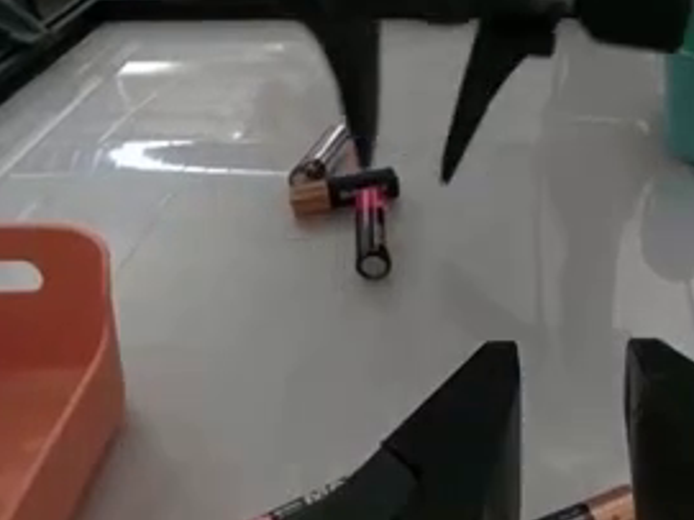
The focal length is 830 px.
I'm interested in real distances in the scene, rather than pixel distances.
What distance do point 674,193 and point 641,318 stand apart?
0.09m

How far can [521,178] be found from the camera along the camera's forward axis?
0.39m

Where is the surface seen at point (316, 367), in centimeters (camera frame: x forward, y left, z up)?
(30.4, 1.0, -3.8)

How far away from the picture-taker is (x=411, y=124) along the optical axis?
0.45 metres

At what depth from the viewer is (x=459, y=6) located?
0.769 feet

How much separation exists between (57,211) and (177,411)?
16.1cm

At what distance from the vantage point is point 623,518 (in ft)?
0.72

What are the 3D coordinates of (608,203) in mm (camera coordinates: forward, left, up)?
(363, -118, 25)

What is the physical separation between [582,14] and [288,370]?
162 mm

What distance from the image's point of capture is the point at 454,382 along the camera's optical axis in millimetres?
90

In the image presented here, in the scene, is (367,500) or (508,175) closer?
(367,500)

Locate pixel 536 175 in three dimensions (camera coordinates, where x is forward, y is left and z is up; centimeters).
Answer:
(39.1, -9.1, 4.1)

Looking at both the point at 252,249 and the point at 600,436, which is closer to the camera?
the point at 600,436

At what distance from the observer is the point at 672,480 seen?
8.1 centimetres

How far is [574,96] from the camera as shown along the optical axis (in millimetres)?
453

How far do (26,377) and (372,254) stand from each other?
13.1 cm

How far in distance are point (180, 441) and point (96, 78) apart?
32.7 cm

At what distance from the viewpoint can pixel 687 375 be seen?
87mm

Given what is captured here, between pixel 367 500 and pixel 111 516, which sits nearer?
pixel 367 500

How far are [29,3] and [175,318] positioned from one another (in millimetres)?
2356

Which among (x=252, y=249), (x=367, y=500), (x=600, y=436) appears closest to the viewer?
(x=367, y=500)

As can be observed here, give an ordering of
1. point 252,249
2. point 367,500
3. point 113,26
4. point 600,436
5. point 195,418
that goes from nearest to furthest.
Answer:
point 367,500 < point 600,436 < point 195,418 < point 252,249 < point 113,26

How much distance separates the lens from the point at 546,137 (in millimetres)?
420
